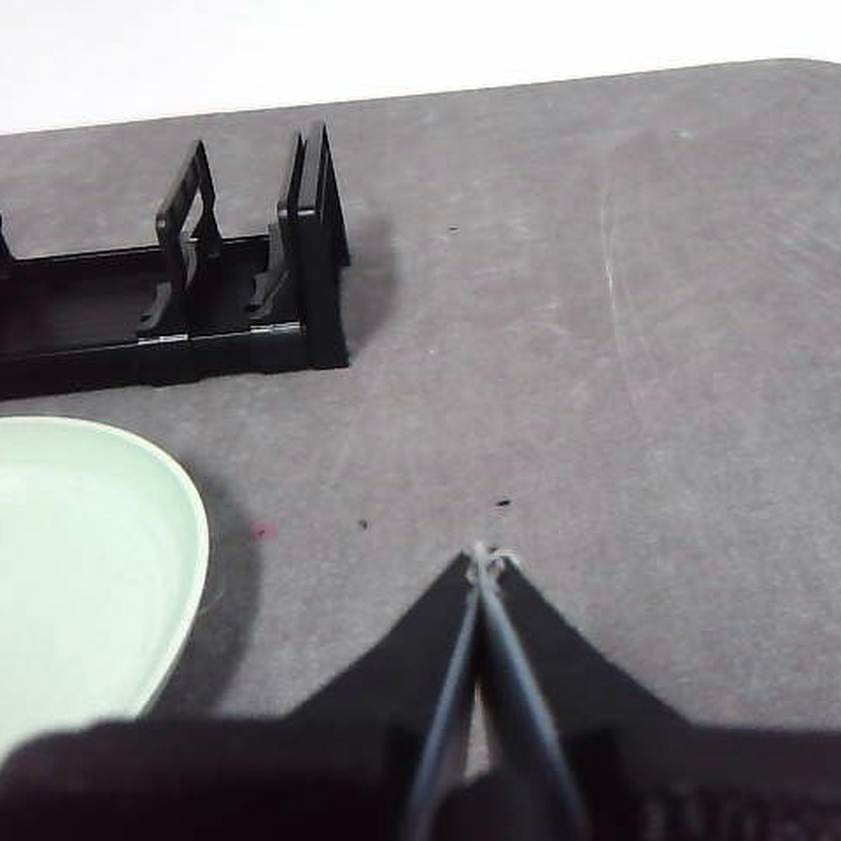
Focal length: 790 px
The left/right displacement of the pale green plate at 60,526 relative to the tool tip is 0.160 metres left.
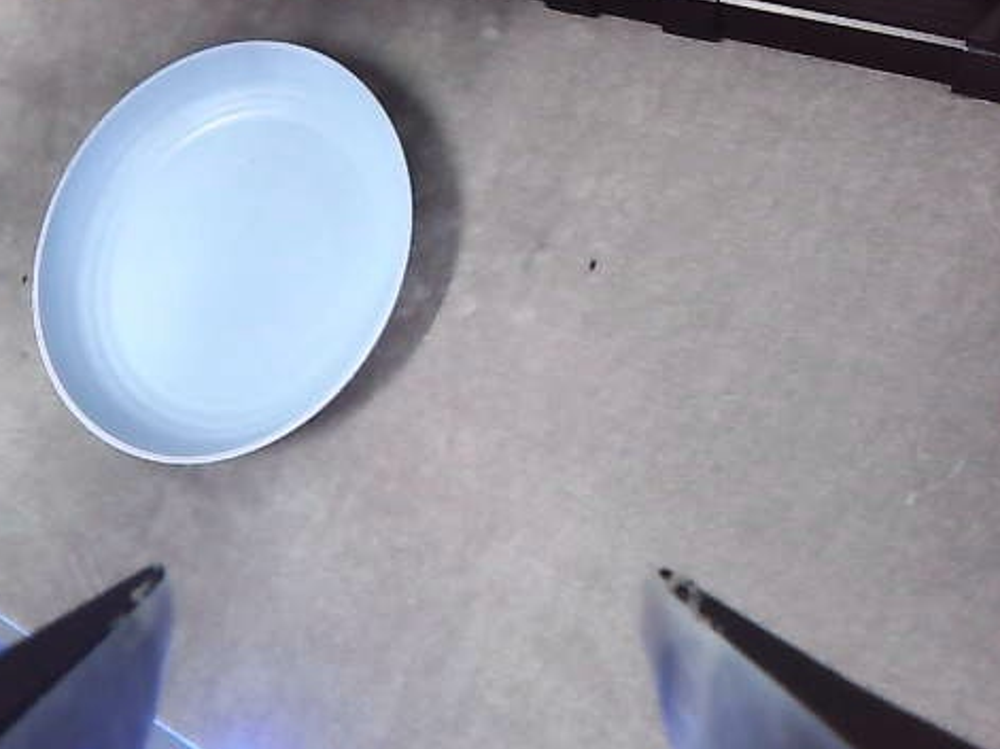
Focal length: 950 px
The left/right displacement of the blue plate at 221,259 relative to the tool tip is 0.096 metres left.
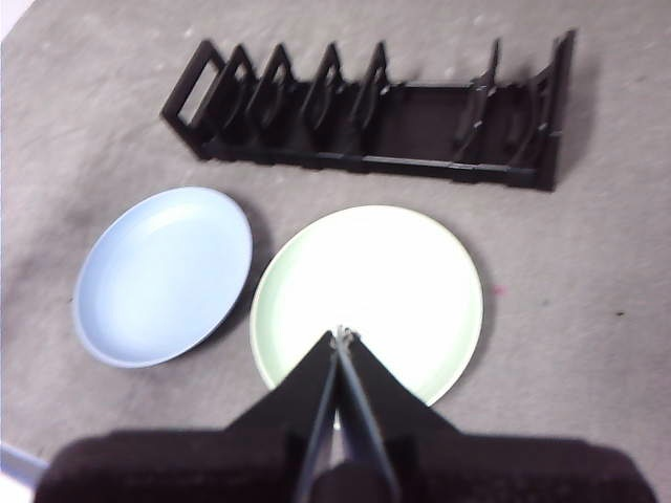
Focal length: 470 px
The left/right displacement of the pale green plate at 381,271 relative to the tool tip is 0.035 metres right.
